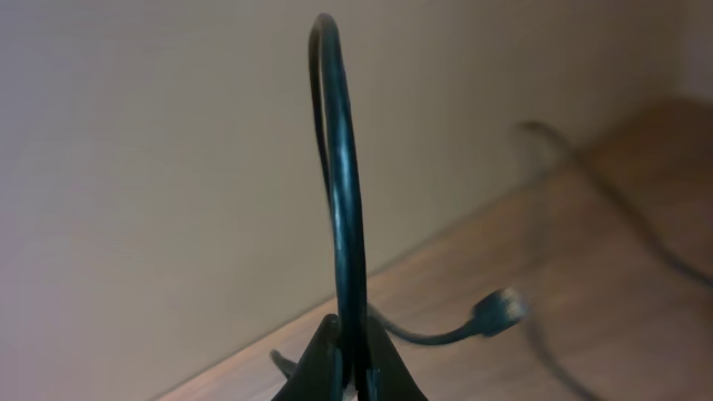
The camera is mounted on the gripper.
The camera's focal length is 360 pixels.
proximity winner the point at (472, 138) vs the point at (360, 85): the point at (360, 85)
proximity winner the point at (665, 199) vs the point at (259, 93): the point at (259, 93)
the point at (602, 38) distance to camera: 44.6 centimeters
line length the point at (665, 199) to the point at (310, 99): 48.0 centimeters
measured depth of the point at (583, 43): 44.6 centimeters
